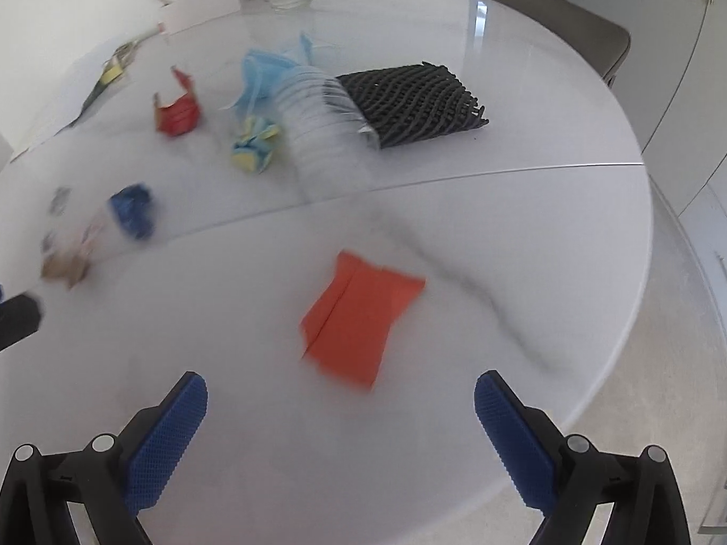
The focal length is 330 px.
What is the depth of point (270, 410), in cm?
17.5
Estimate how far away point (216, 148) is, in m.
0.283
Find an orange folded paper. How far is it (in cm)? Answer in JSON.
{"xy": [362, 318], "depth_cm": 16.9}
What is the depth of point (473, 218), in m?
0.217
